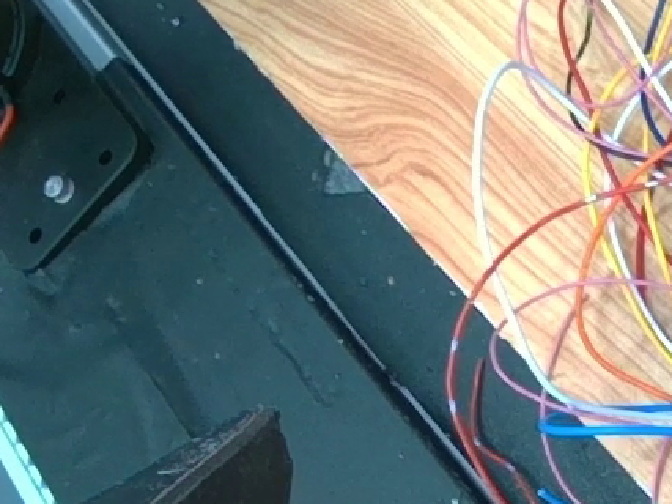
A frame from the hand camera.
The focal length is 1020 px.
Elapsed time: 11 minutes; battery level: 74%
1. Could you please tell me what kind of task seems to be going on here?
Possibly sorting or handling wires
2. Compute the norm of the vector from the surface at (227,200) to the spot at (324,419). Tell me briefly.
Around 9.3 cm.
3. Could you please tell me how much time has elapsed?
11 minutes
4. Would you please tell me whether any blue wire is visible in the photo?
Yes, there is blue wire at the lower right.
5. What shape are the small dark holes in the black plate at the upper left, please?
Round or oval
6. Report the point-to-point distance between the surface at (158,366) and the surface at (402,163). Tell me briefly.
roughly 11.2 cm
